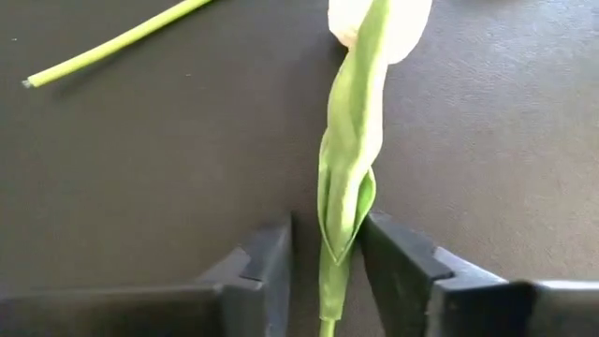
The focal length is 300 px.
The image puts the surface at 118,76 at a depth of 0.123 meters.
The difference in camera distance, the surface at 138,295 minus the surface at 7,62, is -0.090 meters.
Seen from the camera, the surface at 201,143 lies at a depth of 0.118 meters.
